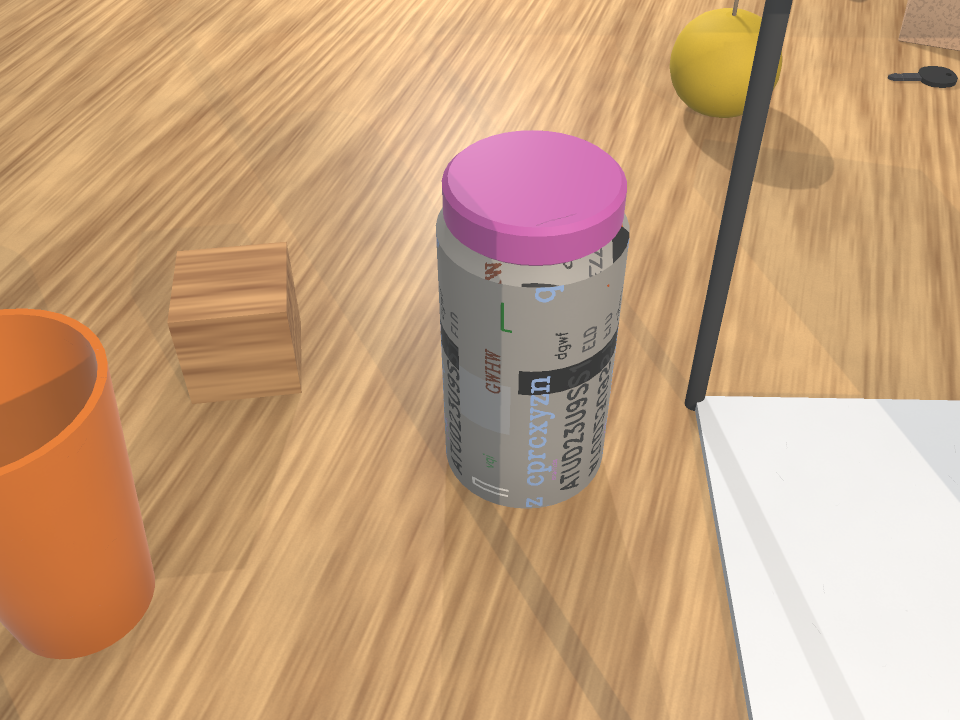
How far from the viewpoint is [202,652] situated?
35.1 centimetres

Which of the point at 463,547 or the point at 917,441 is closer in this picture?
the point at 463,547

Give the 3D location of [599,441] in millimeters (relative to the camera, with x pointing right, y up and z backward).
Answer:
(47, -32, -386)

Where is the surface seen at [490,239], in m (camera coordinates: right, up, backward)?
(0.003, 0.037, -0.305)

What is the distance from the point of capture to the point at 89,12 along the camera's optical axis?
0.730m

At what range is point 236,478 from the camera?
408 millimetres

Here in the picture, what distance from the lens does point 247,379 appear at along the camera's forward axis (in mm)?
433

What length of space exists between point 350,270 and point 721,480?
0.220 m

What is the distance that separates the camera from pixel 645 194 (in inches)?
21.86

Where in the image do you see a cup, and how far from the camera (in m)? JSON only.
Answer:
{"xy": [65, 493], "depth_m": 0.289}

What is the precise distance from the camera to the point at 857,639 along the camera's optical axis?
347mm

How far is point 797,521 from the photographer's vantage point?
15.11 inches

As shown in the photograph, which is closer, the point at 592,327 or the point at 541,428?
the point at 592,327

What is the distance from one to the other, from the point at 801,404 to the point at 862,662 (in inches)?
4.87

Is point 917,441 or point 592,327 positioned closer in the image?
point 592,327

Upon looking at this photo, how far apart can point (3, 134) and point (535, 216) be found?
0.445 meters

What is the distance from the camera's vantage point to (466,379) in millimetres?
352

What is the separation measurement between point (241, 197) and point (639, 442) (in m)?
0.276

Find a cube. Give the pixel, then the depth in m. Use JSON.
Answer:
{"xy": [236, 322], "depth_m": 0.410}
